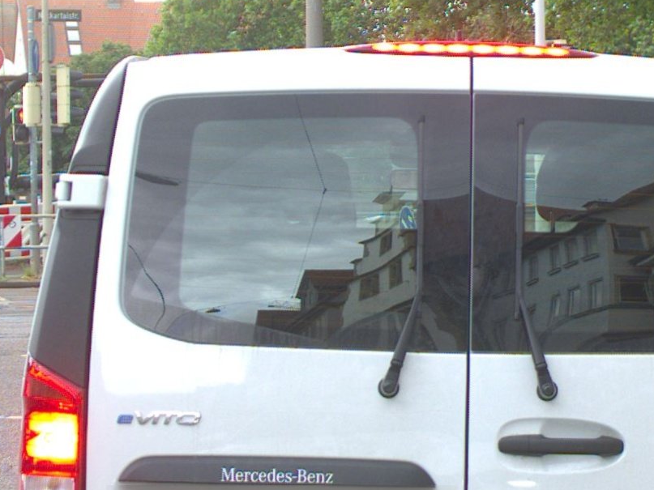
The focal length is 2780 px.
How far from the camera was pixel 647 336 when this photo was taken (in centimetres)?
547

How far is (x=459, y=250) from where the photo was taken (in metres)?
5.44

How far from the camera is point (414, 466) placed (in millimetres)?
5437

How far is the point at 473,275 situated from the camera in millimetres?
5484

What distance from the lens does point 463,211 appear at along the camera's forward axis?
5500mm

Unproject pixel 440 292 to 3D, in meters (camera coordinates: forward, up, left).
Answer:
(5.46, -0.09, -0.22)

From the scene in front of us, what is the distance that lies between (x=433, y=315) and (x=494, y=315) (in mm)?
120

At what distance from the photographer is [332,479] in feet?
17.9

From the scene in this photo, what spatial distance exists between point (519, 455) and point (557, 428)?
100 millimetres

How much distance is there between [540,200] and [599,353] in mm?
317

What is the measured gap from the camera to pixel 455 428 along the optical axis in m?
5.43

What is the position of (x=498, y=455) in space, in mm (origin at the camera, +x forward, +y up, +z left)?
(5401, -407, -335)

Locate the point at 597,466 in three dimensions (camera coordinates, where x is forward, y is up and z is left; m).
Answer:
(5.41, -0.43, -0.53)

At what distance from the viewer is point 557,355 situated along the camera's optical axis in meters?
5.42

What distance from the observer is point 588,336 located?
5.58 metres
